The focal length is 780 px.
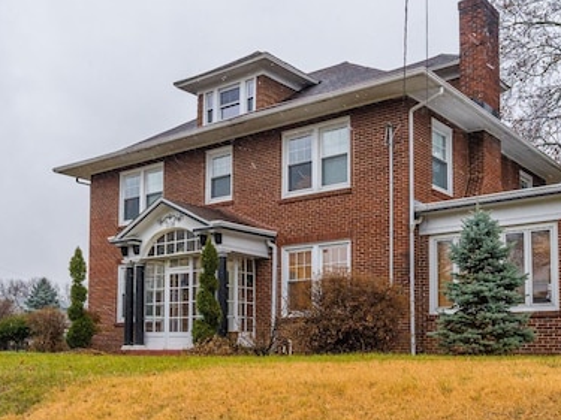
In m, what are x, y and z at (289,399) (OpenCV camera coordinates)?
(0.09, 1.92, 7.84)

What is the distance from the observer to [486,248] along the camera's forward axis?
1310 centimetres

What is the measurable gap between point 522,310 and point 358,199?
398cm

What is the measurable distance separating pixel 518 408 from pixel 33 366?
26.0 ft

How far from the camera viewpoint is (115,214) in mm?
21936

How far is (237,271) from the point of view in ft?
57.4

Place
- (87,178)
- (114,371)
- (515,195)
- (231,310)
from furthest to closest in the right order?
(87,178), (231,310), (515,195), (114,371)

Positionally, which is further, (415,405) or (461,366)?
(461,366)

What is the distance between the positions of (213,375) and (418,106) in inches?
315

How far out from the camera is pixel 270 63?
1962 centimetres

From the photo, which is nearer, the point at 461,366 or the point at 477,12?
the point at 461,366

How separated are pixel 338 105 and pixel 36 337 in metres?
9.92

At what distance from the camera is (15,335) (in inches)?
865

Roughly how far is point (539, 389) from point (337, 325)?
6501 mm

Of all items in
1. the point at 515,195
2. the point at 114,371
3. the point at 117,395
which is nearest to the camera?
the point at 117,395

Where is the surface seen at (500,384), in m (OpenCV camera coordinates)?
(2.14, 1.70, 7.54)

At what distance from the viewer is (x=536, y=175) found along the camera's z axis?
71.8 ft

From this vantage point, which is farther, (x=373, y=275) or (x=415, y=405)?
(x=373, y=275)

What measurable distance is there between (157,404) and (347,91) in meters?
9.05

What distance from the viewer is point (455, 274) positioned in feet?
43.6

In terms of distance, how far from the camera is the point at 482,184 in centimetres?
1763

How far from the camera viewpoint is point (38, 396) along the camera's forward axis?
9.67m

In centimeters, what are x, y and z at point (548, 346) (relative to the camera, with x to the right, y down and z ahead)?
(490, 249, 1419)
